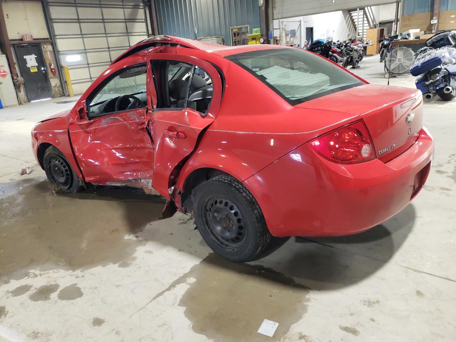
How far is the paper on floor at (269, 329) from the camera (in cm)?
189.0
